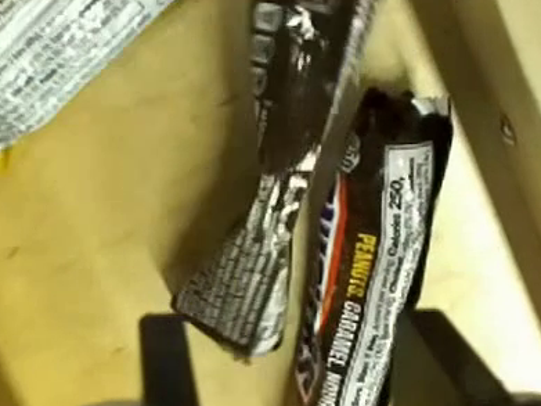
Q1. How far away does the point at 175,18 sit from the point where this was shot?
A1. 31.1 cm.

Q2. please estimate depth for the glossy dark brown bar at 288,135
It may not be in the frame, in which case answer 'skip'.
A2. 28.9 cm.

